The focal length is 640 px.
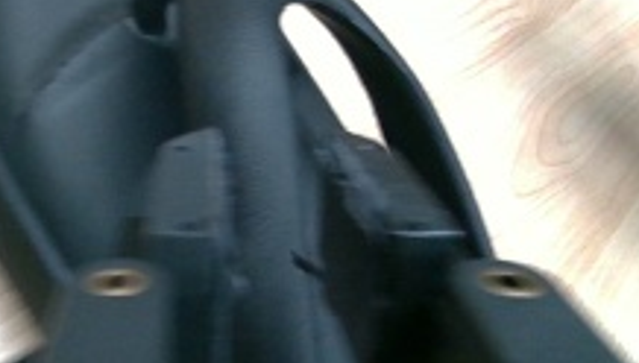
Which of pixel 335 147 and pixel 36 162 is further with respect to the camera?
pixel 36 162

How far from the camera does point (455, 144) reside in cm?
27.5

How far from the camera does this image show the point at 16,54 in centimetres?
17.0

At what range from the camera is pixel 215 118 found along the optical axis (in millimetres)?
123

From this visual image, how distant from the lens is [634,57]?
396 millimetres

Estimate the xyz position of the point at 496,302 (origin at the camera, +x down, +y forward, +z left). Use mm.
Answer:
(13, 74, -19)

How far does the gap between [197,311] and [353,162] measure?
36 millimetres

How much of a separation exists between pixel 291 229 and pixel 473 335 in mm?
41

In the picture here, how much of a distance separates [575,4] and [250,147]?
0.319 meters

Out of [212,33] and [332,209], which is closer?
[332,209]

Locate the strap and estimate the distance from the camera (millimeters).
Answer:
[253, 74], 132 millimeters

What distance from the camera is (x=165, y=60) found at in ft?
0.644

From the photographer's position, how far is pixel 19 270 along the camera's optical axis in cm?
15.0

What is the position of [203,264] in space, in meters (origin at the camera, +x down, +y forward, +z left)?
(0.010, 0.077, 0.014)

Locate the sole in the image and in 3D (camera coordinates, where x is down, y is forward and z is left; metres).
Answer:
(27, 74), at (-0.031, 0.170, 0.083)

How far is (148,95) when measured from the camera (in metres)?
0.190

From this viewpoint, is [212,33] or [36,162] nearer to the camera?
[212,33]

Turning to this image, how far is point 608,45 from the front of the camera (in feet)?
1.260
